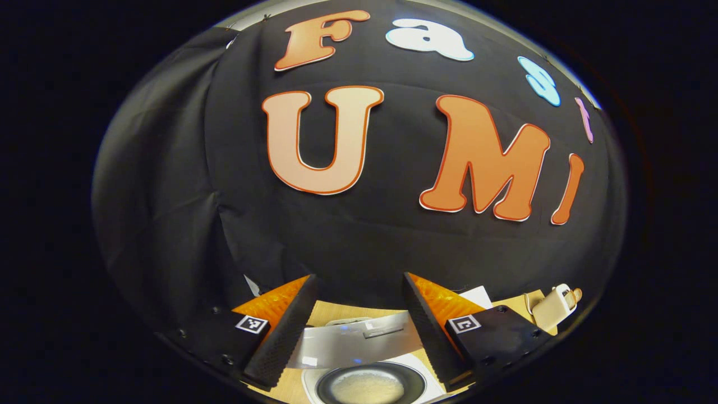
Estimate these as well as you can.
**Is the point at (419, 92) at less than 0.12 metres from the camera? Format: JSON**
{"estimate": false}

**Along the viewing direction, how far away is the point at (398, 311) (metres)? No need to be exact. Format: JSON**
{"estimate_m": 0.49}

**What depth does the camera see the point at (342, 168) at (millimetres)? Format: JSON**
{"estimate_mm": 413}

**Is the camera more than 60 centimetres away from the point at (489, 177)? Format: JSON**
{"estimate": false}

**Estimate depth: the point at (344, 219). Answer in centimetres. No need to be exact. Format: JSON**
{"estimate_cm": 47}

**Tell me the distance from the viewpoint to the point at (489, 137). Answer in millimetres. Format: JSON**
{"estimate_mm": 309}

